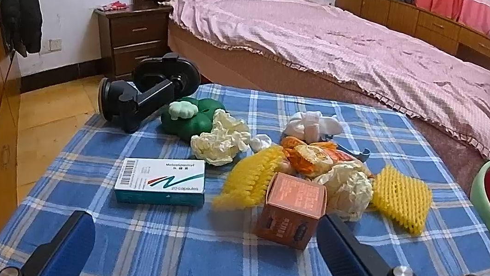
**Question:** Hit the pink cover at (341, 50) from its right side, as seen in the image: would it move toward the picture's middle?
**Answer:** Yes.

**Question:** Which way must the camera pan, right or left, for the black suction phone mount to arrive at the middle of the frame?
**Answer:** Left.

